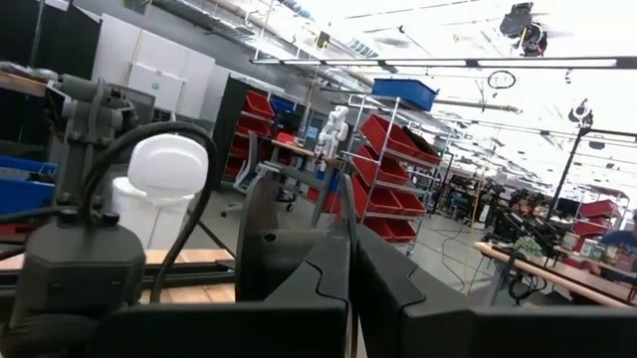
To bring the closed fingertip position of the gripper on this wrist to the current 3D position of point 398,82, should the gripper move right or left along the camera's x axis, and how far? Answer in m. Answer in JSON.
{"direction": "right", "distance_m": 0.753}

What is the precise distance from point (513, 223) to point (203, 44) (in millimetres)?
4936

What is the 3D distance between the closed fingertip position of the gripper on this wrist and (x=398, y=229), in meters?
3.750

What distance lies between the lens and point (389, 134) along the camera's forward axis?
3121 mm

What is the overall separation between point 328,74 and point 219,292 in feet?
16.925

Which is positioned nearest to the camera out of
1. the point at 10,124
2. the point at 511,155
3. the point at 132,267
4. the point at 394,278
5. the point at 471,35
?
the point at 394,278

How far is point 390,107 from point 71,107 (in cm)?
317.4

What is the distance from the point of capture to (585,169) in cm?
441.4

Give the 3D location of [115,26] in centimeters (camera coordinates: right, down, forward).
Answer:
(-248.6, -188.1, 387.1)

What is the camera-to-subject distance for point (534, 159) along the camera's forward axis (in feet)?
14.854

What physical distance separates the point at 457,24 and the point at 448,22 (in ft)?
0.368

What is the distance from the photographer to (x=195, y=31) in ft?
16.420

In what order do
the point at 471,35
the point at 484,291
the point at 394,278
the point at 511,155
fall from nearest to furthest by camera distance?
the point at 394,278, the point at 484,291, the point at 471,35, the point at 511,155

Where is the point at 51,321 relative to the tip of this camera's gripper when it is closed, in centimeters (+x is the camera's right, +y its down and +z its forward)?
(-16.8, 6.4, 7.7)

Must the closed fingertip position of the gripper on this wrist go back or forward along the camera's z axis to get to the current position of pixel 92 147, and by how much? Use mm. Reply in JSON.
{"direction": "forward", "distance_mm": 205}

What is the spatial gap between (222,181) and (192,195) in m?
2.663

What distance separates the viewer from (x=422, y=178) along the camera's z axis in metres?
3.980

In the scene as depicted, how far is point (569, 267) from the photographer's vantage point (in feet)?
6.719

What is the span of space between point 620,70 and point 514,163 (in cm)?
226.2

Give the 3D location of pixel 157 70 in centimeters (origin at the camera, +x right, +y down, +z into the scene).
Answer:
(-215.7, -147.0, 423.9)

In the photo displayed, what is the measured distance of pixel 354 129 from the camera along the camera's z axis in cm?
345.3

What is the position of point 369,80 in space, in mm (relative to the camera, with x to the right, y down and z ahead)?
(797, -1621, 5166)

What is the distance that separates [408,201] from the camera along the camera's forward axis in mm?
3732

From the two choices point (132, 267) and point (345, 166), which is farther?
point (345, 166)

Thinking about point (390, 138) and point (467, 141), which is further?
point (467, 141)

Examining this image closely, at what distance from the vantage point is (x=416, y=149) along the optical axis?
3421 mm

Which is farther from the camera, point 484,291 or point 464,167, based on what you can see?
point 464,167
